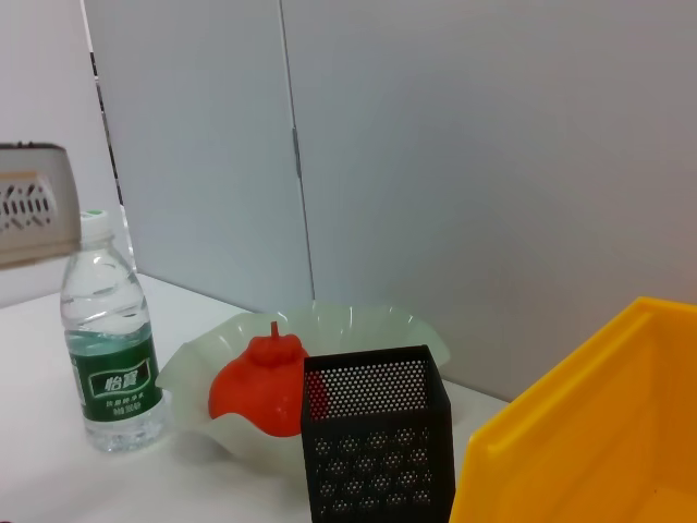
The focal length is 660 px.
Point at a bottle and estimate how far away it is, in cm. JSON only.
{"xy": [109, 337], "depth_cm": 46.9}
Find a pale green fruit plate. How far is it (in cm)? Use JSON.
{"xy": [196, 372], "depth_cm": 51.6}
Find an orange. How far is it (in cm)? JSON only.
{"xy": [260, 380], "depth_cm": 47.3}
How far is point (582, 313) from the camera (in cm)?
45.1
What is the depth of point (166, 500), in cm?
43.6
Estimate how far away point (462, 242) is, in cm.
51.0
